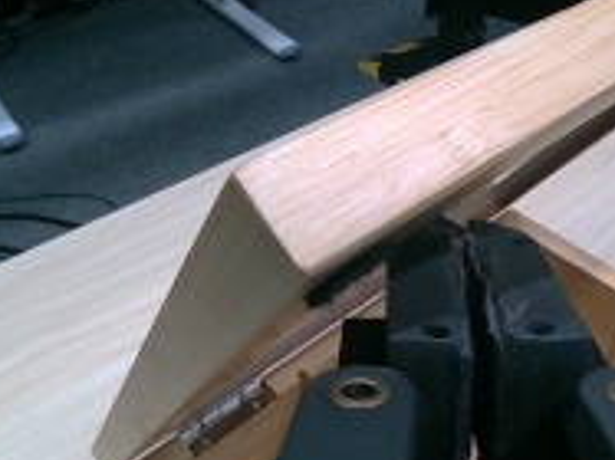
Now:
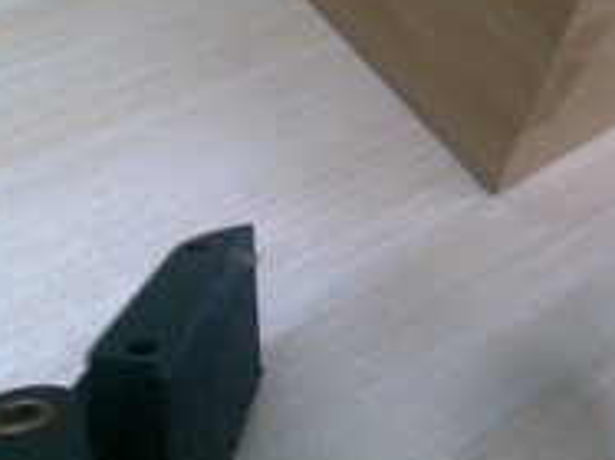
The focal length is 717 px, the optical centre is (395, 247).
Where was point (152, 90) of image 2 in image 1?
out of view
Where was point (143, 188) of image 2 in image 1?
out of view
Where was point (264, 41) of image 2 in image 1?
out of view
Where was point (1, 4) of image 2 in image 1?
out of view
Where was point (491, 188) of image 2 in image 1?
out of view
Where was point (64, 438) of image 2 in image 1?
on the gripper
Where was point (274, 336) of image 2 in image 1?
out of view
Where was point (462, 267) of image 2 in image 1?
out of view
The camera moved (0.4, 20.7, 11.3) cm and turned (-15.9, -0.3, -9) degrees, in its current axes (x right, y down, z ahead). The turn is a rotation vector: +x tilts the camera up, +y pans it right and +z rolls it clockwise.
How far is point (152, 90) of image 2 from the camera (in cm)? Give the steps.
In image 1: out of view, so can't triangulate
Depth by eye: about 13.5 cm
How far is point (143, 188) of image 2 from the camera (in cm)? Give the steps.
In image 1: out of view, so can't triangulate
Depth by eye: about 12.3 cm
